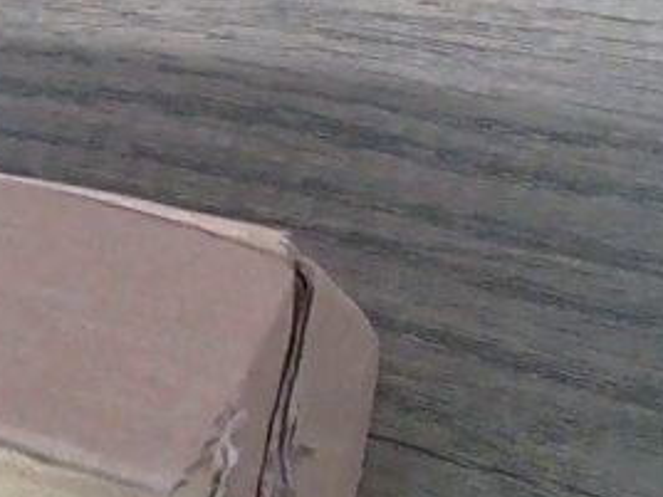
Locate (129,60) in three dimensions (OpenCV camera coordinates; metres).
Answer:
(-0.047, -0.044, 0.223)

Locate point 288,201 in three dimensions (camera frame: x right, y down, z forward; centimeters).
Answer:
(-1.0, -1.0, 21.1)

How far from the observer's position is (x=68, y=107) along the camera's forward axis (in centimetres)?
22.3

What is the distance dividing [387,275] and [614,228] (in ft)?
0.150

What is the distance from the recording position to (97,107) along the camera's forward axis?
0.727 ft

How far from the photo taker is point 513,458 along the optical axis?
0.195 meters

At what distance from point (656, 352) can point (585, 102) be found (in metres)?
0.052

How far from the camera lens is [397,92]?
213mm

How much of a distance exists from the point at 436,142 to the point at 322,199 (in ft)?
0.088

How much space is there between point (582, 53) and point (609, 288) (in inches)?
1.96

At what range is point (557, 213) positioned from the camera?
204 millimetres

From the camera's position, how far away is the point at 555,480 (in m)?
0.194

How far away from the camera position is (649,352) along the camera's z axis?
0.196 meters

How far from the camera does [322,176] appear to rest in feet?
0.693

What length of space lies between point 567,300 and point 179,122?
0.092m

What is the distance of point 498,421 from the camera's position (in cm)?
19.7

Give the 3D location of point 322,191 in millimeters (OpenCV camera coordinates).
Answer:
(-2, -12, 211)
